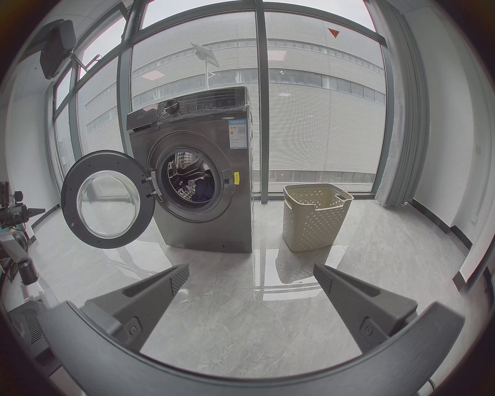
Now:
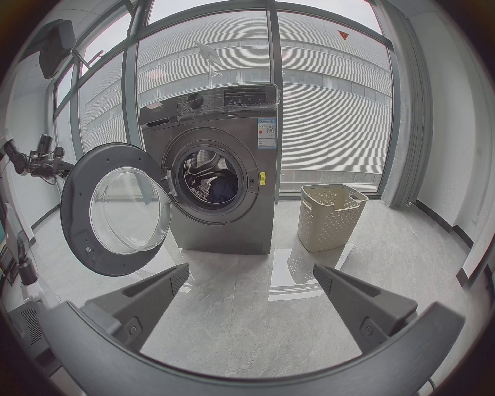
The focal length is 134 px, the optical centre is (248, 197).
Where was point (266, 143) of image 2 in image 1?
[238, 144]
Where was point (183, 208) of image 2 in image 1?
[168, 207]
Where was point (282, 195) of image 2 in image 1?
[271, 195]
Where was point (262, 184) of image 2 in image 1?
[237, 183]
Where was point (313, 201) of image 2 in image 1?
[292, 201]
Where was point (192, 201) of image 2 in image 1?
[175, 201]
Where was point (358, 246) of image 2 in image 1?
[346, 247]
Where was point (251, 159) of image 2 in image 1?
[225, 160]
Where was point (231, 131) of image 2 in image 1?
[205, 133]
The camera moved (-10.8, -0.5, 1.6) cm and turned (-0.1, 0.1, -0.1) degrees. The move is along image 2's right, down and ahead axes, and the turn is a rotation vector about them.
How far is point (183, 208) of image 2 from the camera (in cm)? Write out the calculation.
Match in image 1: (168, 207)
Lens distortion: too large to triangulate
Estimated depth ≈ 65.6 cm
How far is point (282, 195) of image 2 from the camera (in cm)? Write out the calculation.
Match in image 1: (271, 195)
Lens distortion: small
Corrected for the turn = (271, 195) rotated by (0.1, -0.1, 0.1) degrees = (271, 195)
Shift in x = 271 − 282 = -11 px
Pixels from centre = 271 − 248 = 23 px
Depth = (focal length × move right − pixels from centre × move ahead) / shift = (134 × (-10.8) − 23 × 1.6) / (-11) = (-1447.2 − 36.8) / (-11) = -1484 / (-11) = 134.9 cm
